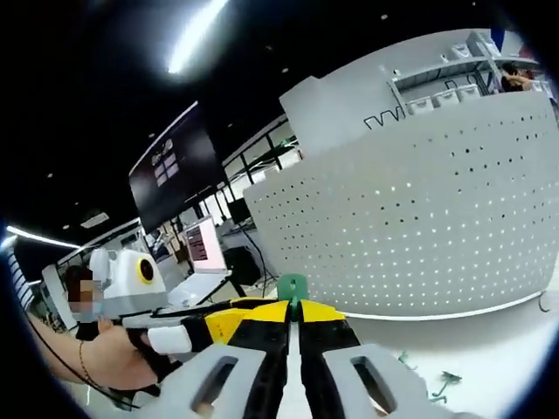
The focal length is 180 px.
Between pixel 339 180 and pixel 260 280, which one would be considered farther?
pixel 260 280

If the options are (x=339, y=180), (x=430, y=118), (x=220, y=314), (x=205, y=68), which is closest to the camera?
(x=220, y=314)

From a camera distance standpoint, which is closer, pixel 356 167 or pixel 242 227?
pixel 356 167

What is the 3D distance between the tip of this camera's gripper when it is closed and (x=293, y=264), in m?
0.322

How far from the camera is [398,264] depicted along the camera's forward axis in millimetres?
272

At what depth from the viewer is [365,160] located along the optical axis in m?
0.251

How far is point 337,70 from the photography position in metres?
2.145

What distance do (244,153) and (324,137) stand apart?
2703mm

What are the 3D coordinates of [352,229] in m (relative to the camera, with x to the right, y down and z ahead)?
(0.108, 0.025, 0.310)

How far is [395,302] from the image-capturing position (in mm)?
299

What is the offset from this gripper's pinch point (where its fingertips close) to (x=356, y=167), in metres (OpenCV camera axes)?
(0.090, -0.128, 0.136)

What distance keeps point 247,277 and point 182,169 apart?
2.205 m

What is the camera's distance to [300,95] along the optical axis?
253.6 centimetres

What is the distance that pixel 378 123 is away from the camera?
218.9 cm

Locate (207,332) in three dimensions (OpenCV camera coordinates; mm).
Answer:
(-61, 87, 106)

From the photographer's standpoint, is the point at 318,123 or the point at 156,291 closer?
the point at 156,291

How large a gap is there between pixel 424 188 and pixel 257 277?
8.556 ft

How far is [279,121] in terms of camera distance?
3.625 meters

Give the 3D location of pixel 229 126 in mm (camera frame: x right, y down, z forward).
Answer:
(-1201, -1739, 3191)

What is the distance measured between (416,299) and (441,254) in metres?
0.112

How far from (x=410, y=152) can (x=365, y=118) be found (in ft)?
8.566

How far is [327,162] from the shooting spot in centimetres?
29.2

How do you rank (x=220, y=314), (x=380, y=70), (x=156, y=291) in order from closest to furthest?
(x=220, y=314), (x=156, y=291), (x=380, y=70)

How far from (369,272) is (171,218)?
762 mm

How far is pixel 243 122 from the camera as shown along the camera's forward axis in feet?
10.797

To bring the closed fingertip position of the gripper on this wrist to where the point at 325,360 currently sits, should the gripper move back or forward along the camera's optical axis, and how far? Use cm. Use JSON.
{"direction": "back", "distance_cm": 8.0}

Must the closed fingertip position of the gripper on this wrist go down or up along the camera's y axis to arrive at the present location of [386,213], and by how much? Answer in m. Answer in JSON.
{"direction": "up", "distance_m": 0.057}
